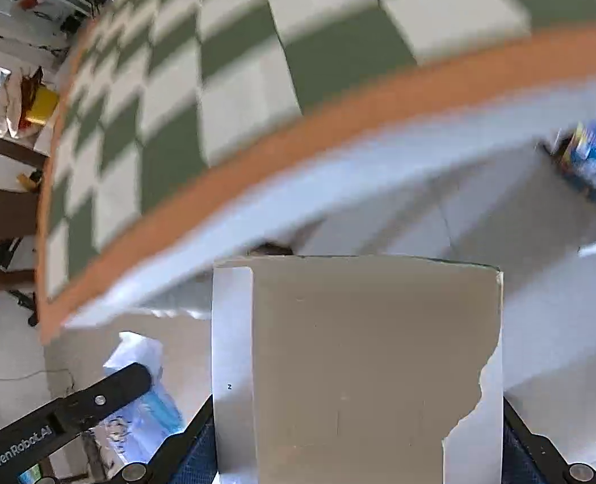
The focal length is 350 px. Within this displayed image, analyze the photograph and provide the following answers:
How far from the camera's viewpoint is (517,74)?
0.14 m

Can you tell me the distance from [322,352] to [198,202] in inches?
6.35

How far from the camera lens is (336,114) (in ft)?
0.61

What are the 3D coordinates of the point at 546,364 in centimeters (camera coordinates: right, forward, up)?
(58.1, 63.1, -27.0)

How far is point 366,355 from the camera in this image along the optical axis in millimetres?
84

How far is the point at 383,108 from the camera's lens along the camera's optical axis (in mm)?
173

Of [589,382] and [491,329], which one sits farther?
[589,382]

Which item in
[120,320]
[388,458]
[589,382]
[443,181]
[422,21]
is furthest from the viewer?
[120,320]

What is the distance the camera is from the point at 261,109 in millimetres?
212

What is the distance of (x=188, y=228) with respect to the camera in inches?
8.71

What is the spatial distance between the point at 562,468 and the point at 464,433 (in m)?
0.03

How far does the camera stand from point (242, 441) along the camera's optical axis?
89 millimetres

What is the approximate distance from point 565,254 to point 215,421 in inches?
34.33

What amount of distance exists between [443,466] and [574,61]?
0.671 feet

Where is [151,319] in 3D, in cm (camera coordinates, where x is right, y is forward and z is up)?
(-59.0, 128.6, -28.3)

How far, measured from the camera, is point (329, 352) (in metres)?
0.09

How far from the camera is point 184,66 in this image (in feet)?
0.90

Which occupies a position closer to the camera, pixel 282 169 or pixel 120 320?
pixel 282 169

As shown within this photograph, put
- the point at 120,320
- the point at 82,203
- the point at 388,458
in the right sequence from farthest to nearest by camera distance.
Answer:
the point at 120,320 > the point at 82,203 > the point at 388,458

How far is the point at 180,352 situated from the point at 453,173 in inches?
41.93

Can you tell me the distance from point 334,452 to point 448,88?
172mm

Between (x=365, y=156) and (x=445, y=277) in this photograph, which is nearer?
(x=445, y=277)

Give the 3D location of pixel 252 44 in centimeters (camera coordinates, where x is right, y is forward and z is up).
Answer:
(-3.9, 23.6, 15.1)
